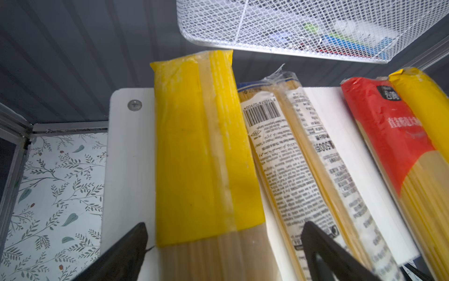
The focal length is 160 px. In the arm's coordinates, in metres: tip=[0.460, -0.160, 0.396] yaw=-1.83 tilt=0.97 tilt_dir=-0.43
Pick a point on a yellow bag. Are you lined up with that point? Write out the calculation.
Yellow bag: at (201, 150)
Going straight down, the gripper lands at: (224, 229)
Offset right in the picture ~ -0.017 m
Offset up in the picture ~ 0.042 m
Picture right, in the arm's axes = (cos(yaw), sin(yaw)) = (cos(-1.83), sin(-1.83)) = (-0.256, -0.967)
Picture up, in the arm's axes = (-sin(yaw), cos(yaw)) = (0.967, -0.256)
Move = offset right * picture right + offset up * picture up = -0.017 * (-0.256, -0.967) + 0.042 * (0.967, -0.256) = (0.045, 0.006) m
New position = tip + move = (0.460, -0.160) + (0.045, 0.006) = (0.505, -0.154) m
Distance to move = sqrt(0.045**2 + 0.006**2) = 0.045 m
Lined up (within 0.02 m)? 0.045 >= 0.02, so no
